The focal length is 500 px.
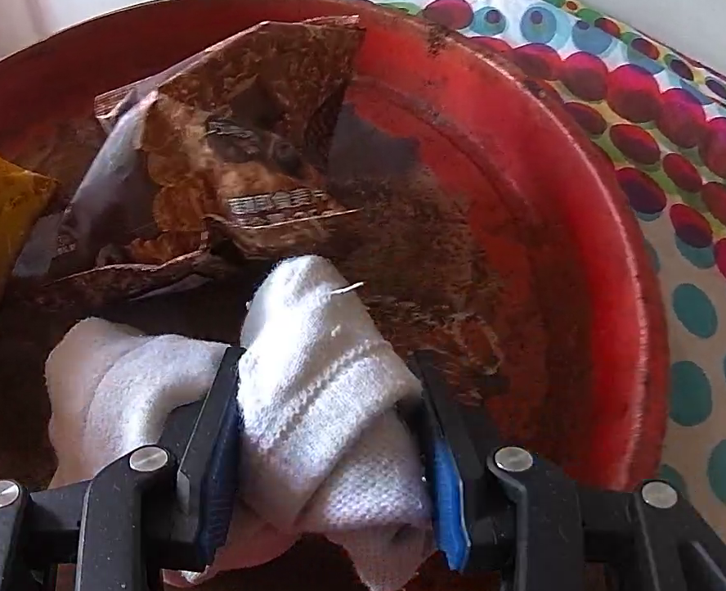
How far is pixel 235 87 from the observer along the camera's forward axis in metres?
0.13

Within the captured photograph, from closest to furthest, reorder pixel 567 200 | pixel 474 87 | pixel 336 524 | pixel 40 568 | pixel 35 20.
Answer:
pixel 40 568 → pixel 336 524 → pixel 567 200 → pixel 474 87 → pixel 35 20

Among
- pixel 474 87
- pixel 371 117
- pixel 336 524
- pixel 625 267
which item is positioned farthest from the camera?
pixel 371 117

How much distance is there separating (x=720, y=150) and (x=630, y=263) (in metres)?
0.15

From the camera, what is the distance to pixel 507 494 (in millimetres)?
77

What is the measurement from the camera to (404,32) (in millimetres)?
206

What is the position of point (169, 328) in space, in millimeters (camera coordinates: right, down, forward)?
(-63, 12, 157)

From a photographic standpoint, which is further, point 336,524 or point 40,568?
point 336,524

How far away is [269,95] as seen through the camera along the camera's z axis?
0.473 ft

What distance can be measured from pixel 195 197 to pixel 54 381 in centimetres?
6.2

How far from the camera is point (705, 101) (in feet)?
0.69

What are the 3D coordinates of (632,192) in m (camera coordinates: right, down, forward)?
(0.124, -0.043, 0.203)

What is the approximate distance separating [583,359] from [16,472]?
181 mm

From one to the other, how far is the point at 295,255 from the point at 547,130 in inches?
4.31

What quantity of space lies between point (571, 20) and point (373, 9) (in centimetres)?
12.6

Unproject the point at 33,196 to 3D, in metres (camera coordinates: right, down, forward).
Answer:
(-0.119, -0.033, 0.152)

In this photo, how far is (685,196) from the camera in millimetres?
204

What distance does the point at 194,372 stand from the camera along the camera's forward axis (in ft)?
0.34

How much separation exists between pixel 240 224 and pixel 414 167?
10.2 cm

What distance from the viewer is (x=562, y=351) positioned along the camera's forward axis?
0.510 feet

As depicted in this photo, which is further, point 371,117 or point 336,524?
point 371,117

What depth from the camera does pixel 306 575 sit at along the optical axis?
0.396ft
